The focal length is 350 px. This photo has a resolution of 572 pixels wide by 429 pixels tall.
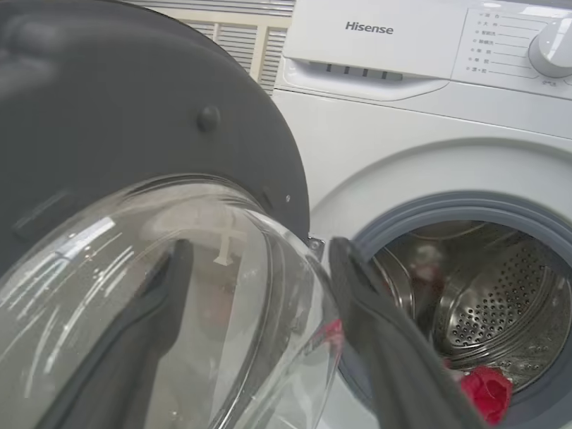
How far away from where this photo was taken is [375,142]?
1.402ft

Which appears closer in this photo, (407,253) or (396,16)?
(396,16)

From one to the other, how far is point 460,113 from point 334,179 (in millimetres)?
158

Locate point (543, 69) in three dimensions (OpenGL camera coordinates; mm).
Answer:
(268, 151, -368)

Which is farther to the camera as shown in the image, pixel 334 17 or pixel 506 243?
pixel 506 243

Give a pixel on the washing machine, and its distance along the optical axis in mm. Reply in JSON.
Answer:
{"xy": [441, 123], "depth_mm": 406}

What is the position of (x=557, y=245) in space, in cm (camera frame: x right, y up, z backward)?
(31.0, -3.6, -40.4)

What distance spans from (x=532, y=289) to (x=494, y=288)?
2.75 inches

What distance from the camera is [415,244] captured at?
804mm

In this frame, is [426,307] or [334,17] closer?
[334,17]

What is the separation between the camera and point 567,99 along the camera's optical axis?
0.370 m

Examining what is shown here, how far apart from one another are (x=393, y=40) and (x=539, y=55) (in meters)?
0.148

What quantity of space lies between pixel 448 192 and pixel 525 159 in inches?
3.37

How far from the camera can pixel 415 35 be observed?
0.402 metres

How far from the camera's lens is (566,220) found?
0.400m

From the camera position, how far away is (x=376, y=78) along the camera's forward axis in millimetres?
422

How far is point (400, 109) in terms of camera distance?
416 millimetres

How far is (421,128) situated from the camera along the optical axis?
0.413m
